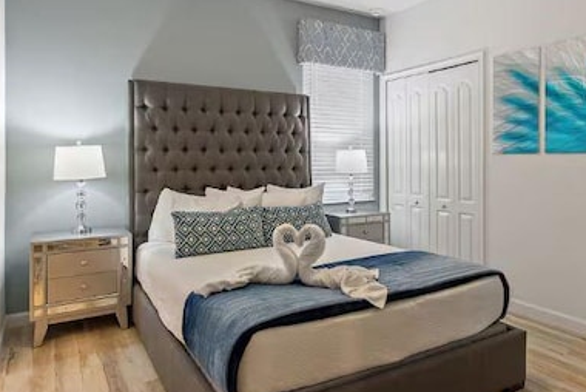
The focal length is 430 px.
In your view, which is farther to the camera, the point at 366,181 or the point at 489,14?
the point at 366,181

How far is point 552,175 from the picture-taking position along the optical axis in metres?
2.29

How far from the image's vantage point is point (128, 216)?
3.38 m

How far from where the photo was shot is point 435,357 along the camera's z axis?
1.99 meters

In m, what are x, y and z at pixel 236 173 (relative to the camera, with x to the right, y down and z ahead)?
(-0.47, -0.20, 3.69)

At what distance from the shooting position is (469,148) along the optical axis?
3649 mm

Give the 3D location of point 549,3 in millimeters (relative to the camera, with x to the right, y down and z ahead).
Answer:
(1281, -959, 2057)

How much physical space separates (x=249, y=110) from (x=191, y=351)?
2300 mm

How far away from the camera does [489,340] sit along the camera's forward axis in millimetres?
2155

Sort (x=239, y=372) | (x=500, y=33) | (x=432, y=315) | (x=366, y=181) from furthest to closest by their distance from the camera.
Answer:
(x=366, y=181)
(x=500, y=33)
(x=432, y=315)
(x=239, y=372)

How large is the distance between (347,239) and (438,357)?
1.30 metres

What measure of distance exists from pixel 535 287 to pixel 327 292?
189 centimetres

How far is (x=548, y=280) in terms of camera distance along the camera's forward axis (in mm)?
2872

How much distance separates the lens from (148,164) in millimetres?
3360

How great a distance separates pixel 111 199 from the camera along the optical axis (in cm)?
335

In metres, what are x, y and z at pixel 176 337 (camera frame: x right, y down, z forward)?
(-0.55, 0.66, 2.14)

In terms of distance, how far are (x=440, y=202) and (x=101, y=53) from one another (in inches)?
123

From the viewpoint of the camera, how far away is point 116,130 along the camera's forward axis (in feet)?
10.9

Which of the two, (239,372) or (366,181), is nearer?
(239,372)

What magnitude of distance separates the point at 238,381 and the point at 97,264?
1.79m

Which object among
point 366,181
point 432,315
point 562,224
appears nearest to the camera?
point 432,315

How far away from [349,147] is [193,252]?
230 cm

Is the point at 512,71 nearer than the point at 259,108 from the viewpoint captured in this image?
Yes
